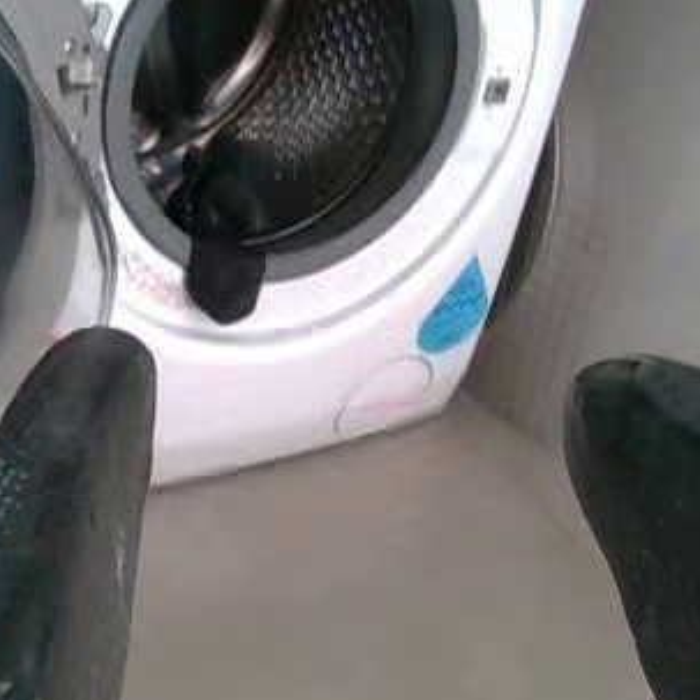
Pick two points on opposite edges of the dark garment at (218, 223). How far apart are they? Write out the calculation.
Physical span: about 17.1 cm
Edges: (215, 319), (222, 139)
Span in pixels = sqrt((222 - 215)^2 + (319 - 139)^2) = 180 px
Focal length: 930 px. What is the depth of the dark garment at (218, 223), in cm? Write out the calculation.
Depth = focal length * physical span / span in pixels = 930 * 17.1 / 180 = 88.4 cm
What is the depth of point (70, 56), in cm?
61.0
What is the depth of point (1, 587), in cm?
5.9
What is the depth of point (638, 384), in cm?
8.5
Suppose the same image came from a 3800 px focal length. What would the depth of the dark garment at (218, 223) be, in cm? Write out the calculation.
Depth = focal length * physical span / span in pixels = 3800 * 17.1 / 180 = 361.0 cm
